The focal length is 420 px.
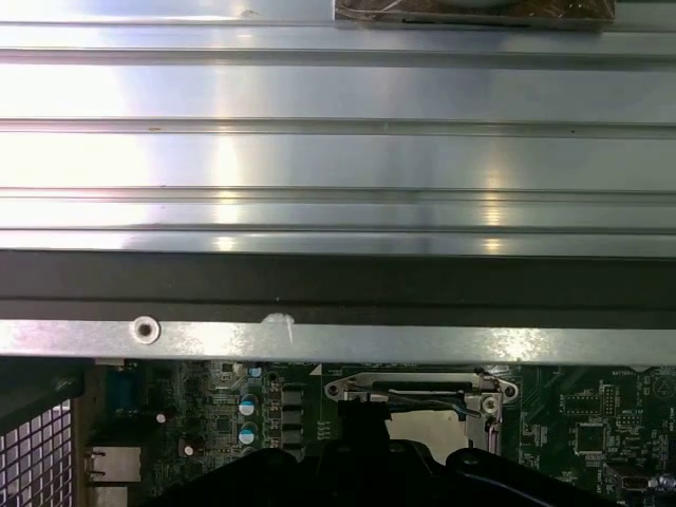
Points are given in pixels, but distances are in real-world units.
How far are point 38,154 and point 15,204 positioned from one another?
3.2 cm

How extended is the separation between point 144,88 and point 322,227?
13.1 cm

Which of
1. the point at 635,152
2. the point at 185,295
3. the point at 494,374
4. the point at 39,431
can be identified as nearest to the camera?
the point at 185,295

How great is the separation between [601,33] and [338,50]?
0.15m

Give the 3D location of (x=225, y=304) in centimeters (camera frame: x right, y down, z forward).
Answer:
(-1.9, 0.8, 7.2)

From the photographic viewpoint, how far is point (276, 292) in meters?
0.07

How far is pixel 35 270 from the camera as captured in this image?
72mm

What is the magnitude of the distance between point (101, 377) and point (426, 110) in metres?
0.23

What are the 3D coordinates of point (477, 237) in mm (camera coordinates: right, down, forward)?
(84, -13, 251)

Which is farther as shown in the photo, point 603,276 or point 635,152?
point 635,152

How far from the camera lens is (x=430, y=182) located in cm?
25.1

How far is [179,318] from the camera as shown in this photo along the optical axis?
0.07 meters

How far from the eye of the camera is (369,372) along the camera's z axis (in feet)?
0.73

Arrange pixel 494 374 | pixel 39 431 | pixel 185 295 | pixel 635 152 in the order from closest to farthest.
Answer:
pixel 185 295, pixel 39 431, pixel 494 374, pixel 635 152

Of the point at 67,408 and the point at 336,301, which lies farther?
the point at 67,408

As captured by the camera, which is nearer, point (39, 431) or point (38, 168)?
point (39, 431)

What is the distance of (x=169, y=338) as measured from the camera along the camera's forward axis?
7.3 cm

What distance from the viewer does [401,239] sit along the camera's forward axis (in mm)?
250

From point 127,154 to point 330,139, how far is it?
0.12 meters

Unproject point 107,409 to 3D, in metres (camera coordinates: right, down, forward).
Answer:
(-0.119, 0.077, 0.213)

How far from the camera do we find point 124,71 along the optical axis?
23.8 centimetres

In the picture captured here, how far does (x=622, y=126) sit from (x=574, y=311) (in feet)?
0.77

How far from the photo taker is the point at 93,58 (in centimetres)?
23.7
